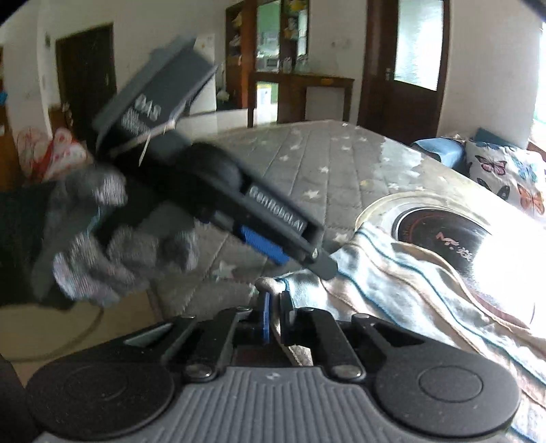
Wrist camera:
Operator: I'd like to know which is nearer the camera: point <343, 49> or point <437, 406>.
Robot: point <437, 406>
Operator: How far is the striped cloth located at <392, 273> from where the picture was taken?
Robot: approx. 22.8 cm
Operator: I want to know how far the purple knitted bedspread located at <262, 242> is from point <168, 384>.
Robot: not in view
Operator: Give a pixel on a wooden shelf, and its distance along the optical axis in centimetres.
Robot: <289, 43>, 273.2 cm
